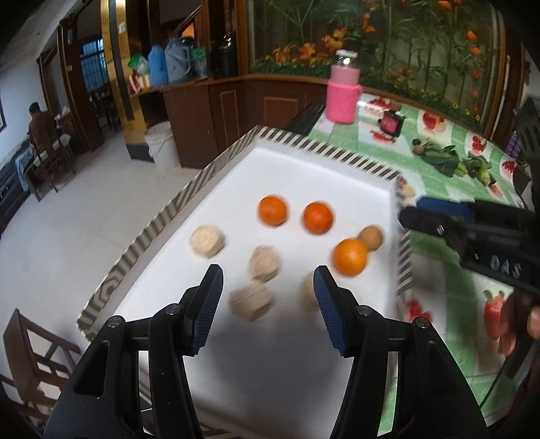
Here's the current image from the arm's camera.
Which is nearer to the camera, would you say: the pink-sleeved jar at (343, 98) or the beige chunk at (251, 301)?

beige chunk

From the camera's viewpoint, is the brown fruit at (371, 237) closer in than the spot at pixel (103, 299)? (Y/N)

N.

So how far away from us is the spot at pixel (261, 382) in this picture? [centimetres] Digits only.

11.8

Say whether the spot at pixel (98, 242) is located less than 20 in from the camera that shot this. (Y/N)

N.

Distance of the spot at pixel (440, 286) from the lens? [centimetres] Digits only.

16.5

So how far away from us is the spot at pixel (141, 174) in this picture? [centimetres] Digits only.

168.3

